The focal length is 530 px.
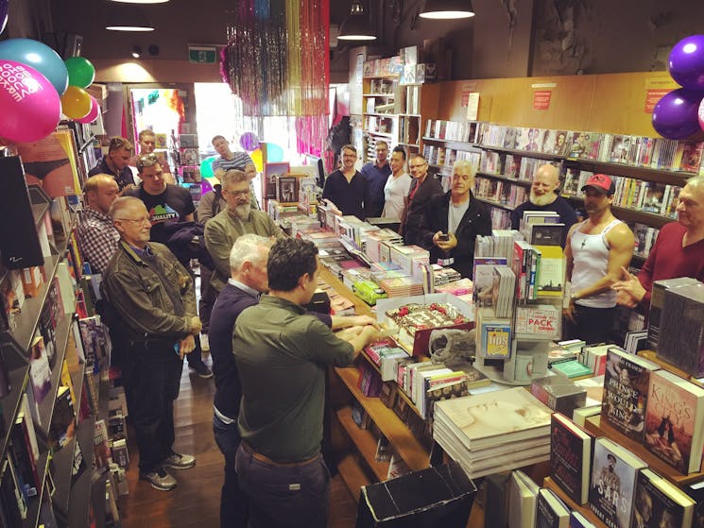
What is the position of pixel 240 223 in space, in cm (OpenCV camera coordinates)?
(-88, -32, 421)

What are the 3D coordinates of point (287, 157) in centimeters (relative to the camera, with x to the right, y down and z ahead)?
(-144, -239, 1187)

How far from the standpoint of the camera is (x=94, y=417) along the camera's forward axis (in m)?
3.20

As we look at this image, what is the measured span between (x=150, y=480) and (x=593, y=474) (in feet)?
9.73

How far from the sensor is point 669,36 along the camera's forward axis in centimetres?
512

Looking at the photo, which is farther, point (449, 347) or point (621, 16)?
point (621, 16)

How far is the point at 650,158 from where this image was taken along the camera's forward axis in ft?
16.1

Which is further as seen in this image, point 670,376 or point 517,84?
point 517,84

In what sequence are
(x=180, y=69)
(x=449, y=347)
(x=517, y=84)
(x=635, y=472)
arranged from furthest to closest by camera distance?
(x=180, y=69)
(x=517, y=84)
(x=449, y=347)
(x=635, y=472)

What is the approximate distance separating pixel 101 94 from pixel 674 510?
846cm

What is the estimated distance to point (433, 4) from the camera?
5.16 meters

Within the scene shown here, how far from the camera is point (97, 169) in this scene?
6.17 meters

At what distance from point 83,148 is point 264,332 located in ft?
16.3

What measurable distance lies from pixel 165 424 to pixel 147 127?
8090 millimetres

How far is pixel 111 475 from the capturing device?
3.28 m

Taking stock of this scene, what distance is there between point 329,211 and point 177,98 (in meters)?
6.71

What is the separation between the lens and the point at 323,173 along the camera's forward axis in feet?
36.2

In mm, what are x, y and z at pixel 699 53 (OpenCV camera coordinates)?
(2509, -1520, 3832)

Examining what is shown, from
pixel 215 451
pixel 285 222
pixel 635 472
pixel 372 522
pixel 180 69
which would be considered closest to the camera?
pixel 635 472

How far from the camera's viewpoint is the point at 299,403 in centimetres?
222

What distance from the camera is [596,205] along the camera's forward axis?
3.71 m

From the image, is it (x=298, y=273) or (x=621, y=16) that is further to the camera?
(x=621, y=16)

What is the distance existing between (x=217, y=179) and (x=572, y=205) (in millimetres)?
4209
